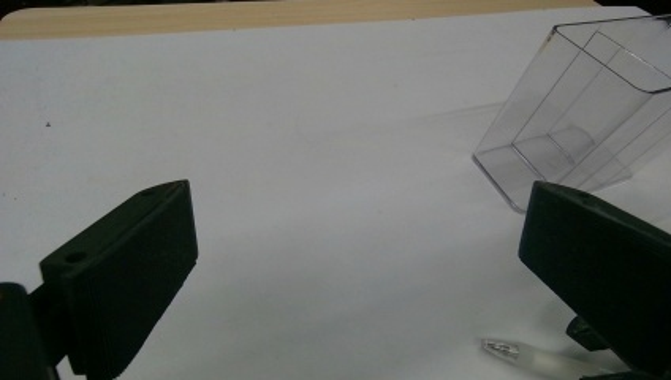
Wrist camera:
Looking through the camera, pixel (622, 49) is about 19.4 centimetres away.
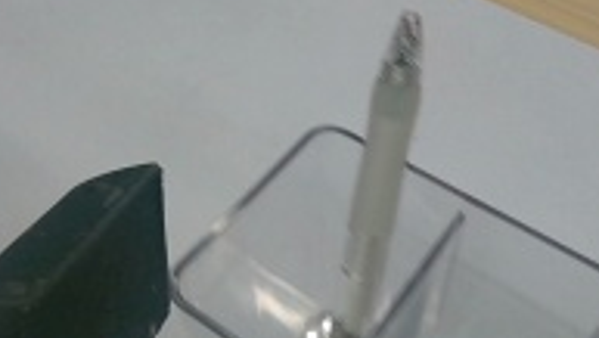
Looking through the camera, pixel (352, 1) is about 36.7 centimetres away.
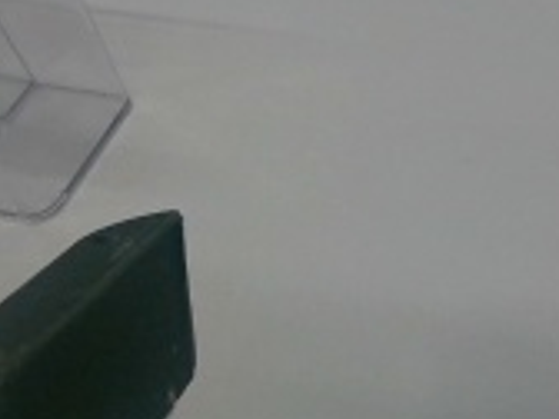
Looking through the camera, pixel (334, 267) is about 21.5 centimetres away.
